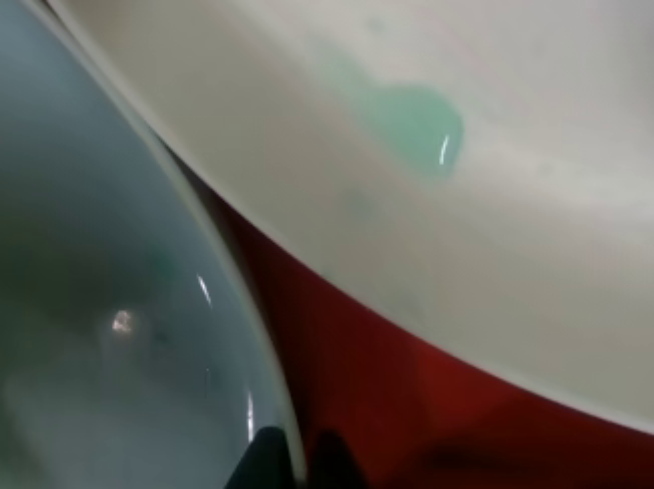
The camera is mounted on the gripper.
Are the gripper fingertips closer than 4.7 centimeters to the white plate at (568, 121)?
A) No
B) Yes
Answer: A
